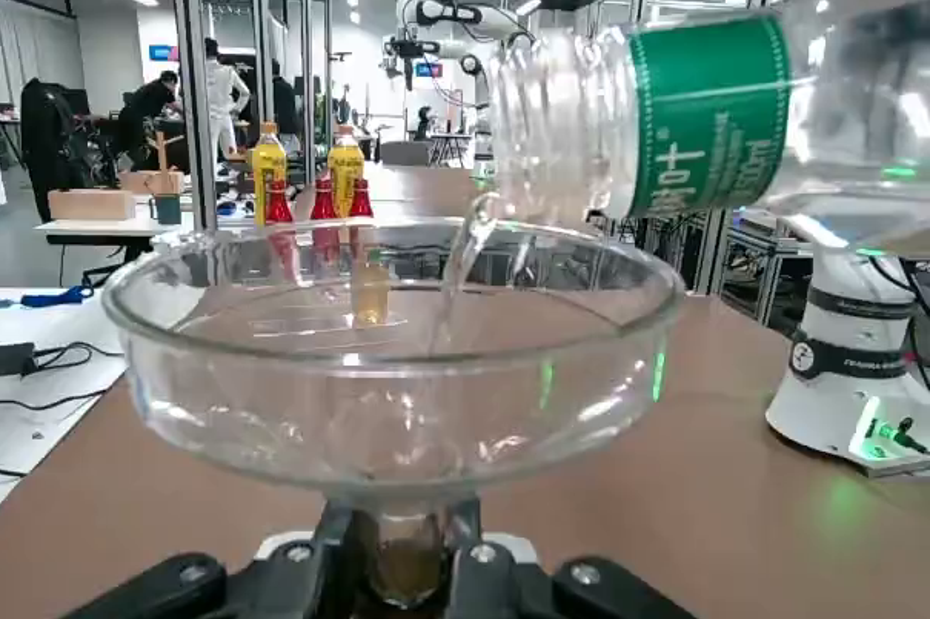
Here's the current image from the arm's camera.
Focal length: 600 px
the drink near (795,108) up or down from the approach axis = Up
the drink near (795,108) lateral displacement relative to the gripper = Right by 10.6 cm
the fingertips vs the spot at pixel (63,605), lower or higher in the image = Higher
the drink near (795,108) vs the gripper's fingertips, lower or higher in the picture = Higher
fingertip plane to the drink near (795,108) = 2.3 cm
